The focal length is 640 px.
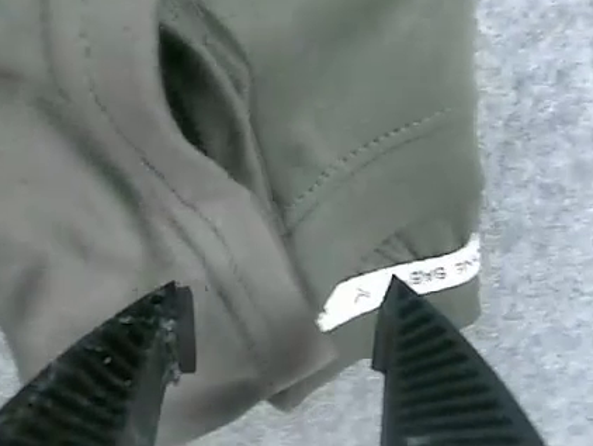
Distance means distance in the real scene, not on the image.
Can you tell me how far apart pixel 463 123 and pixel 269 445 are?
0.391ft

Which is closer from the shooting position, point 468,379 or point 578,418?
point 468,379

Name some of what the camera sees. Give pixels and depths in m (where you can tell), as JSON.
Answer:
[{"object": "olive shirt", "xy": [153, 97]}, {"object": "white label", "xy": [360, 294], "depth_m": 0.170}]

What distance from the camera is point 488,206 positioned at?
187mm

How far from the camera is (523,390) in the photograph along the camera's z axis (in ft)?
0.740

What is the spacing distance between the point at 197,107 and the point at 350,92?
0.037m

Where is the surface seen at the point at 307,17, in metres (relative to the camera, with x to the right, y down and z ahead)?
(0.002, -0.046, 0.143)

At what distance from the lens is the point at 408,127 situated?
0.160m

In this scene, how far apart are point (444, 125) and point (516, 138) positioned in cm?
3.0

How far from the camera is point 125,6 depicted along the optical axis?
12.6cm

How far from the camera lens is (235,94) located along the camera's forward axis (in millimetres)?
142

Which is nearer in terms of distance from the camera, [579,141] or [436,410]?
[436,410]

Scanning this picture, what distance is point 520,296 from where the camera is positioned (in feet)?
0.677

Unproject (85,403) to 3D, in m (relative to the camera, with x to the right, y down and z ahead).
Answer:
(-0.032, 0.027, 0.094)

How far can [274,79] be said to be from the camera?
148 mm

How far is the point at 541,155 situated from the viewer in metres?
0.185

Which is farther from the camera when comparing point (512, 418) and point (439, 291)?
point (439, 291)

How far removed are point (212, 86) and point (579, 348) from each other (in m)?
0.156
